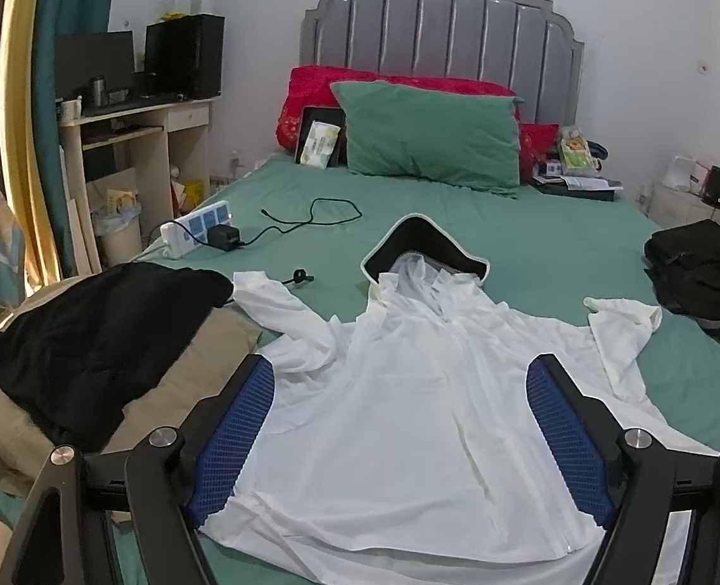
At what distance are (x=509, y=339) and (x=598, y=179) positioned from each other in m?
1.18

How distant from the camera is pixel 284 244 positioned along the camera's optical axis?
82.2 centimetres

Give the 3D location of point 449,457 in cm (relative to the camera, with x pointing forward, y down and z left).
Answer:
(37.2, 17.1, -8.7)

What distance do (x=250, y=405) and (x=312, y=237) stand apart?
77.7cm

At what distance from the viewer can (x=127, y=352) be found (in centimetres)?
36.9

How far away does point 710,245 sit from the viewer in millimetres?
635

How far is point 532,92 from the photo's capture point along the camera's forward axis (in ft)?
5.45

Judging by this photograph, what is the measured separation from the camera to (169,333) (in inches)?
16.03

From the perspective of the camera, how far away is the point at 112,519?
0.27 metres

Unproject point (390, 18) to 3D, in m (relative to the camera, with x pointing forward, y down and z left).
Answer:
(1.574, -1.334, -0.121)

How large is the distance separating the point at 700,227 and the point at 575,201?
0.57 metres

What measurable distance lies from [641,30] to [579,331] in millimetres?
2143

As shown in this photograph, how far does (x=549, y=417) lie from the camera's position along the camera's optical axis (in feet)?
0.30

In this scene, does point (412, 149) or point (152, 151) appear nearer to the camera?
point (412, 149)

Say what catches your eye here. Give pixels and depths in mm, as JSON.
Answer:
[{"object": "tan garment", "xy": [171, 390], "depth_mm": 359}, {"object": "black garment", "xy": [101, 326], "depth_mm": 410}, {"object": "white power strip", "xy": [196, 228], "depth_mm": 762}]

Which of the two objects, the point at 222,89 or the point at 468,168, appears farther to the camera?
the point at 222,89

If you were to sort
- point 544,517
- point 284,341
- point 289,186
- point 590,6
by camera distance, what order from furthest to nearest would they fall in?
point 590,6
point 289,186
point 284,341
point 544,517

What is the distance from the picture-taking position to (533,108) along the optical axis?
170.0cm
